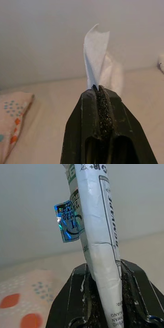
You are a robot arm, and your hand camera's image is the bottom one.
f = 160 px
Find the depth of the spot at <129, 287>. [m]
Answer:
about 0.065 m
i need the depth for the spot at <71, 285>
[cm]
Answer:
about 7.0 cm
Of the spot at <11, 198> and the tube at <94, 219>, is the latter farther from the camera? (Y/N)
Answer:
N
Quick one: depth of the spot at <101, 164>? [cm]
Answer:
about 6.8 cm
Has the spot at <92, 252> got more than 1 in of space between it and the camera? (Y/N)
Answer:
Y
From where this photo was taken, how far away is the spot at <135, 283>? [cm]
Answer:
about 6.6 cm
